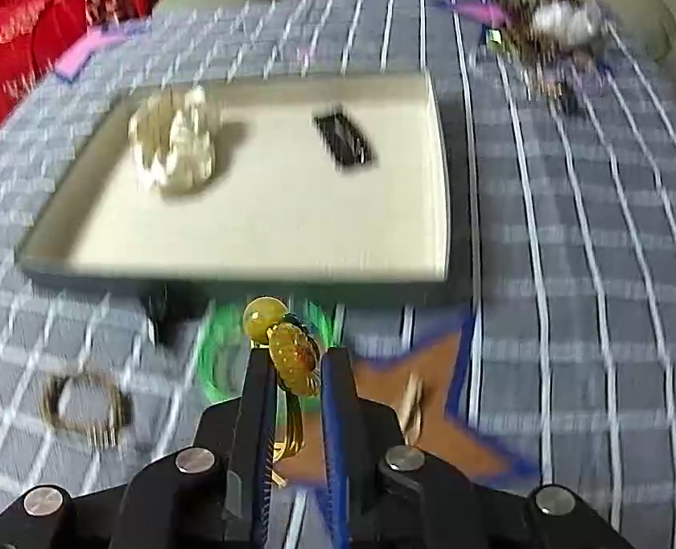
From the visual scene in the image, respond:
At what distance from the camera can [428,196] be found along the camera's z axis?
33.7cm

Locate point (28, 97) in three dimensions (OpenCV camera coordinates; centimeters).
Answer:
(-40.4, -23.0, 52.7)

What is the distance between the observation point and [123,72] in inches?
20.47

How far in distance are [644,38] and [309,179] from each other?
0.67m

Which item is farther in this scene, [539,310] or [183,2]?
[183,2]

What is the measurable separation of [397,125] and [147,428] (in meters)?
0.29

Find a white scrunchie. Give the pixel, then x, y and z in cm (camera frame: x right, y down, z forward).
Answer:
(179,142), at (-12.3, -10.2, 36.2)

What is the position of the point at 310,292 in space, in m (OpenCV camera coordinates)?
(-0.015, 0.010, 0.276)

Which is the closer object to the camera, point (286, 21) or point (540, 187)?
point (540, 187)

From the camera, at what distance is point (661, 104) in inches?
15.12

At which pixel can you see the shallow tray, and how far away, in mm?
(228, 275), 271 mm

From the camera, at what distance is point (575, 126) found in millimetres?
370

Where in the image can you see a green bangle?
(212, 348)

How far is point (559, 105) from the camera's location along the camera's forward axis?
0.39 meters

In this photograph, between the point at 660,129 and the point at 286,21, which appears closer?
the point at 660,129

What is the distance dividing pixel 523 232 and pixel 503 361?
9.6 cm

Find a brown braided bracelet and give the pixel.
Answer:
(87, 404)

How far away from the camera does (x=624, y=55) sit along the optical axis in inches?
17.31

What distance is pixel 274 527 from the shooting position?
0.22 meters

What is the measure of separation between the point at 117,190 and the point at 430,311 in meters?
0.27

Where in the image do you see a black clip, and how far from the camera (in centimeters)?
(344, 138), 37.4 centimeters

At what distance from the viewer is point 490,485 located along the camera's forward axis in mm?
218
